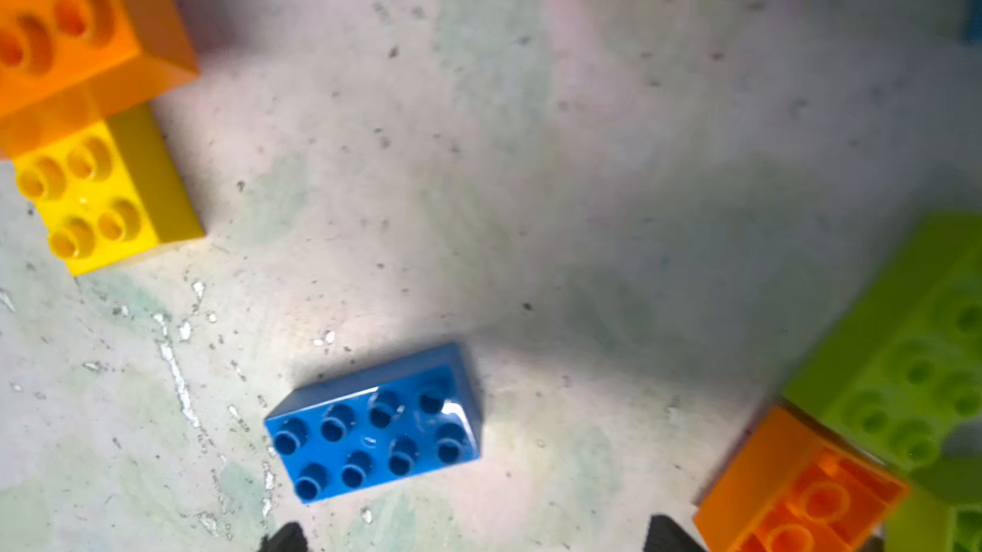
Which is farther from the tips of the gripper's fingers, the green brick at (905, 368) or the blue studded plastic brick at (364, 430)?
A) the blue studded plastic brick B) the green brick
B

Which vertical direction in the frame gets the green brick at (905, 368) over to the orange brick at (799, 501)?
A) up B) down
B

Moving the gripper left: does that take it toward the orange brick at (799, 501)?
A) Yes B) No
B

